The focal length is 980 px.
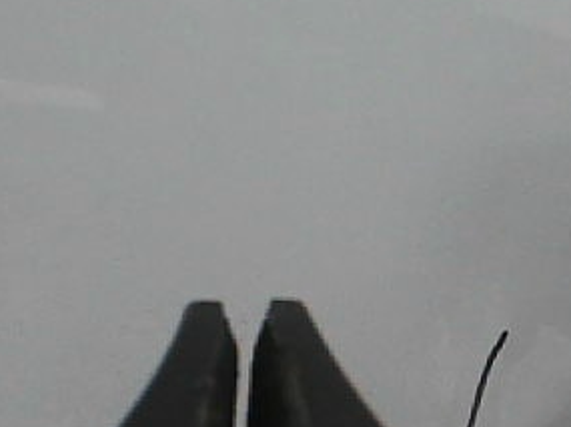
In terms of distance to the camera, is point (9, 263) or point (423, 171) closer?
point (9, 263)

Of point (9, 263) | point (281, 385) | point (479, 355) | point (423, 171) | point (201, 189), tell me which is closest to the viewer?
point (281, 385)

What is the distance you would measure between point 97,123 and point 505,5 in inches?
5.10

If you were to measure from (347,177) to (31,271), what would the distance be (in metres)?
0.089

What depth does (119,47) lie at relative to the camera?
20.9 centimetres

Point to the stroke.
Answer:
[473, 413]

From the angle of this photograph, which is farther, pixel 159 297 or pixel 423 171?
pixel 423 171

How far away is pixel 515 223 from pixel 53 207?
0.157 m

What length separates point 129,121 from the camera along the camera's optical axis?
217 mm

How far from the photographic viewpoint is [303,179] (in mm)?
253

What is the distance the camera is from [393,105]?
264 mm

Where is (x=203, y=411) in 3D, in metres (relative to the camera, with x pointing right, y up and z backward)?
(-0.007, -0.017, -0.089)

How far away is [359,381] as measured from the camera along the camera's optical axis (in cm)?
29.1

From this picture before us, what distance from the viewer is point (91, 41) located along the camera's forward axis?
8.07 inches

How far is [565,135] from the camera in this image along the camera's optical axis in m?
0.314

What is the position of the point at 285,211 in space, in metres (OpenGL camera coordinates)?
(0.000, 0.001, -0.253)

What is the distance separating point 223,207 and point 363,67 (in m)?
0.052

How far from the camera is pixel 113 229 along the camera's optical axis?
0.733 feet
